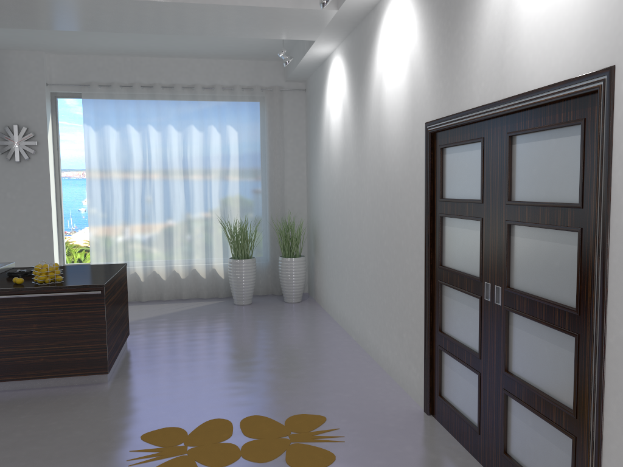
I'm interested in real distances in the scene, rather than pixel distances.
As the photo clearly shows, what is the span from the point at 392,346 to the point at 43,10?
420cm

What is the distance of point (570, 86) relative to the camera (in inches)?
88.4

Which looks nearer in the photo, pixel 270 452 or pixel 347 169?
pixel 270 452

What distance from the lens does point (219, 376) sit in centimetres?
469

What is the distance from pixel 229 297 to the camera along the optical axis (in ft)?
26.5

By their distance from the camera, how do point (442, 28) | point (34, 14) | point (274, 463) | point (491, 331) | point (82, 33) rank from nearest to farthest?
point (491, 331)
point (274, 463)
point (442, 28)
point (34, 14)
point (82, 33)

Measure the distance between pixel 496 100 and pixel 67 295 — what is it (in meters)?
3.55

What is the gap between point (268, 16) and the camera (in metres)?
4.96

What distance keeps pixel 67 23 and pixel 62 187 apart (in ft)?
10.4

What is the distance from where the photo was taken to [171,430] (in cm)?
363

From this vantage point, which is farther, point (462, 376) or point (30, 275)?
point (30, 275)

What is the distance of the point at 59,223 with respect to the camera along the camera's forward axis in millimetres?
7699

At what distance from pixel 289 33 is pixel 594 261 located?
13.9 feet

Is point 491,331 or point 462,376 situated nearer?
point 491,331

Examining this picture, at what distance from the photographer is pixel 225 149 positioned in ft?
25.9

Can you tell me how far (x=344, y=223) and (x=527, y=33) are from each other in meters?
3.63

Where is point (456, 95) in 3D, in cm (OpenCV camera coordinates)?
(88, -84, 327)

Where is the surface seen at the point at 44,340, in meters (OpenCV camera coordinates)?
(-2.18, 0.87, 4.39)

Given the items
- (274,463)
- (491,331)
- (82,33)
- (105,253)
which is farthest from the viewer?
(105,253)

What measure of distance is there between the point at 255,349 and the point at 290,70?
4.03 m

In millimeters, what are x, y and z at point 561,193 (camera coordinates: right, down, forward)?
(1106, -179, 2389)

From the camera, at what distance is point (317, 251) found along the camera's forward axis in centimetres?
752

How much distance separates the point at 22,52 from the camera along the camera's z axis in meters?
7.21
